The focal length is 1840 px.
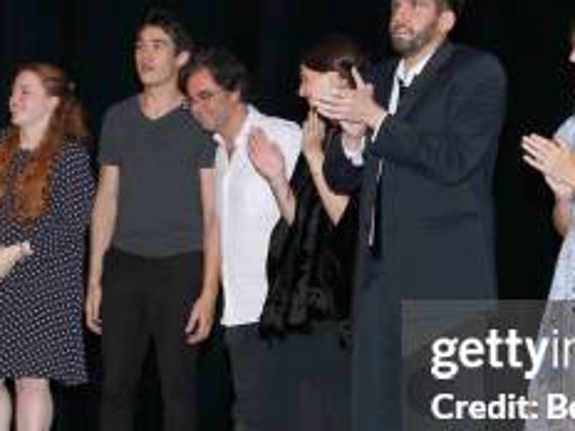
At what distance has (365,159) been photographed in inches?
189

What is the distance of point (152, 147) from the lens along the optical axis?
6.07 metres

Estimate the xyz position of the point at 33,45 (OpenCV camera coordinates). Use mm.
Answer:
(-1030, -688, 7461)

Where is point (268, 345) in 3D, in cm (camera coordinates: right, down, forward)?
(-6, 40, 565)

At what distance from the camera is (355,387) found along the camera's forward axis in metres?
4.79

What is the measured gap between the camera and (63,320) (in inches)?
235

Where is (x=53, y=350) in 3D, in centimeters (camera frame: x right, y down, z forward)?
(-75, 43, 593)

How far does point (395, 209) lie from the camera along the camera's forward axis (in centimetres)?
470

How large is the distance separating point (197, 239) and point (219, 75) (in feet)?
2.03

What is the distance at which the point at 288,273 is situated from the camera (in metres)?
5.26

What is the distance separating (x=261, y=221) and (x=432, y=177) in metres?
1.22

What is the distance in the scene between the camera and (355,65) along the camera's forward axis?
5.08 m

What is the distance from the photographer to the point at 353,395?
4.82 meters

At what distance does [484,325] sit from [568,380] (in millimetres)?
315

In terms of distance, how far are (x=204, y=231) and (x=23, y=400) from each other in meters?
0.82

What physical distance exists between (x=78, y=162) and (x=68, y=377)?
2.31 feet

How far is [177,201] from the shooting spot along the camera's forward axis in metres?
6.01

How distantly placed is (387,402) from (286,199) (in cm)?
83
